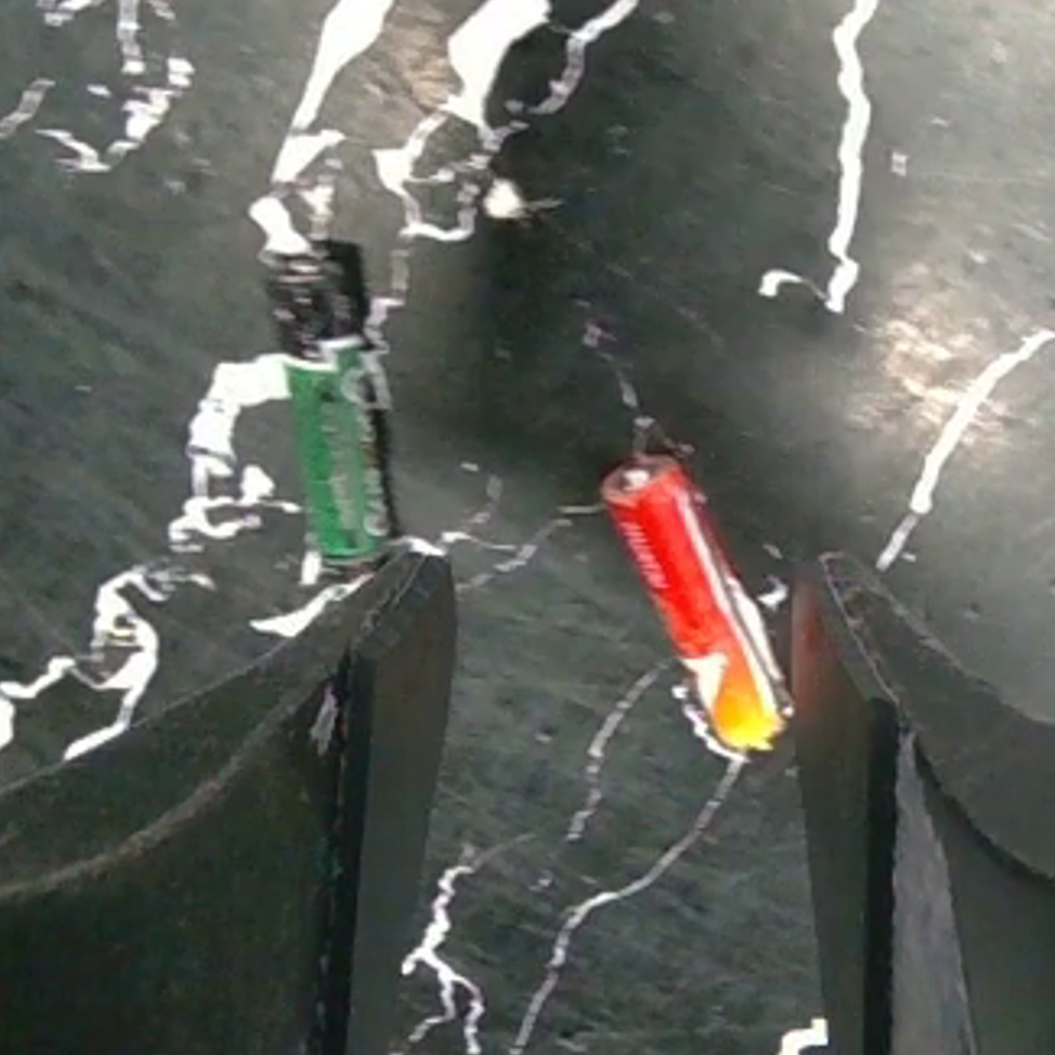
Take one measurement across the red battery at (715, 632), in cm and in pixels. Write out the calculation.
True size ≈ 4.6 cm
Opposite edges: (633, 454), (769, 749)
Size in pixels = sqrt((769 - 633)^2 + (749 - 454)^2) = 325 px
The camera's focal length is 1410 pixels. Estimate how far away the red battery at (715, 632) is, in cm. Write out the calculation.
Distance = focal length * true size / size in pixels = 1410 * 4.6 / 325 = 20.0 cm
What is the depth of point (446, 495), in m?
0.192
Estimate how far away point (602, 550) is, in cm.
19.6
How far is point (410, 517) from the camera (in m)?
0.194
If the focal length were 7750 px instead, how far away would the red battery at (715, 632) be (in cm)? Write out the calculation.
Distance = focal length * true size / size in pixels = 7750 * 4.6 / 325 = 109.7 cm
